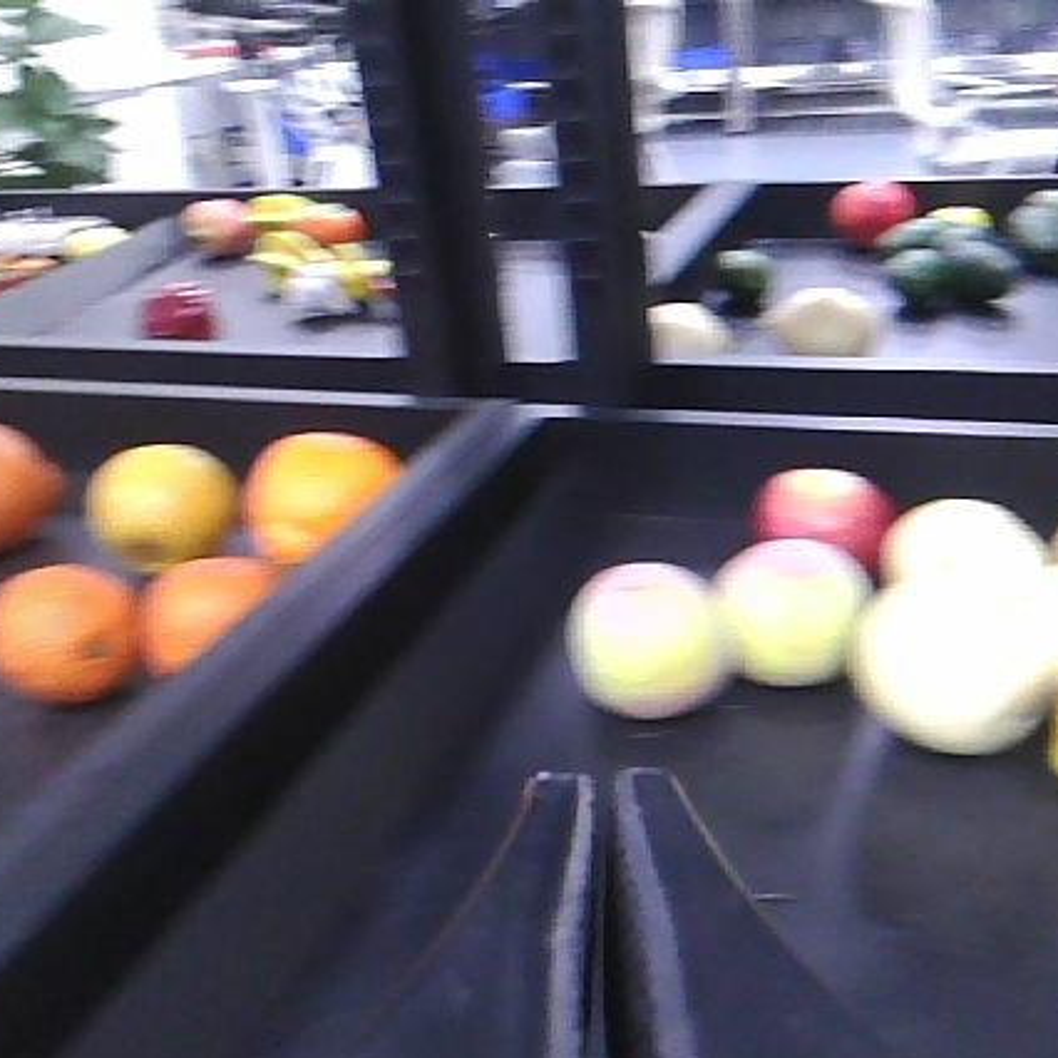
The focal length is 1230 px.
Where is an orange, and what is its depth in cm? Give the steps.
Pixel: (55, 627)
Edges: (55, 565), (55, 701)
Size in pixels = 701 − 565 = 136 px
True size ≈ 7.3 cm
Distance = focal length × true size / size in pixels = 1230 × 7.3 / 136 = 66.0 cm
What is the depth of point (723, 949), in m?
0.085
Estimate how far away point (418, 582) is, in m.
0.663
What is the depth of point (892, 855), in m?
0.521
